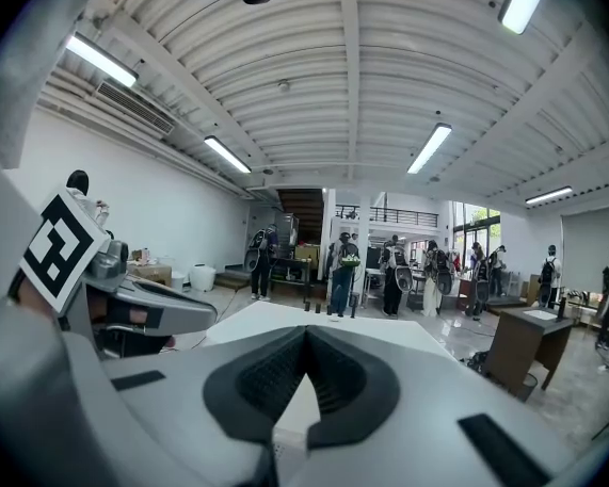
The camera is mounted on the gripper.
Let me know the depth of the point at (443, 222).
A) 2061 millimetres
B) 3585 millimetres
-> B
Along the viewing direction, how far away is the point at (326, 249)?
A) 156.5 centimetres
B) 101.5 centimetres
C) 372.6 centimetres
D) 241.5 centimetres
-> C
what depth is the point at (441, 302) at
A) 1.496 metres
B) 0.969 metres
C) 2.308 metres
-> C
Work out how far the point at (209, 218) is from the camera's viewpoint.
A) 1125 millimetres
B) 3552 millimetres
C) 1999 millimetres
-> B
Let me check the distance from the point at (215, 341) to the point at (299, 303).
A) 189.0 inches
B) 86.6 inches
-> B
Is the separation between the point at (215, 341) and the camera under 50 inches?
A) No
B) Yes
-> B
